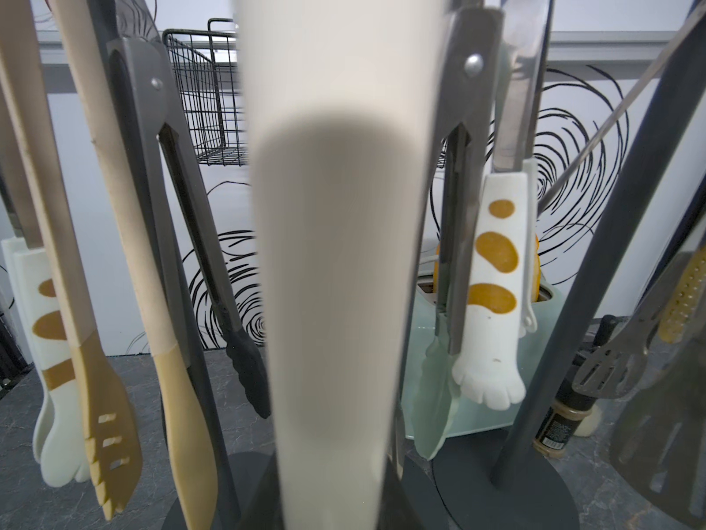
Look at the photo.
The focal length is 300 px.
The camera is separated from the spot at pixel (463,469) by 35 centimetres.
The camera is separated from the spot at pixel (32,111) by 9 centimetres.
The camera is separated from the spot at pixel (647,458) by 17 centimetres.
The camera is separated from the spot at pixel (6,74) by 9 centimetres.
